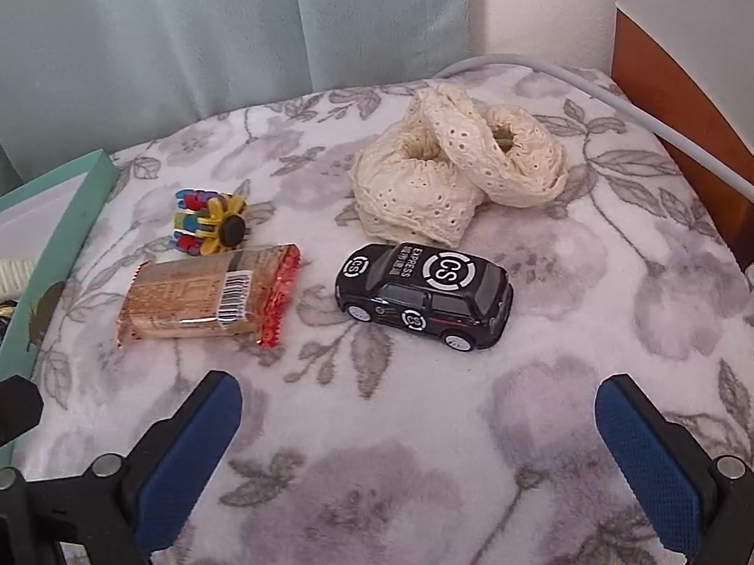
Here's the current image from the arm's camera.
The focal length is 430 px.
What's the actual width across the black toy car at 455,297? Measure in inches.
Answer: I'd put it at 1.3 in.
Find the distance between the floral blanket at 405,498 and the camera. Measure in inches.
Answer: Roughly 4.9 in from the viewpoint.
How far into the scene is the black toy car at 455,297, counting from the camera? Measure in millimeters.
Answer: 147 mm.
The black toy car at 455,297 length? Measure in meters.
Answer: Best guess, 0.070 m.
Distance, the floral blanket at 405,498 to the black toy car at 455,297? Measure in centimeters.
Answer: It comes to 7.1 cm.
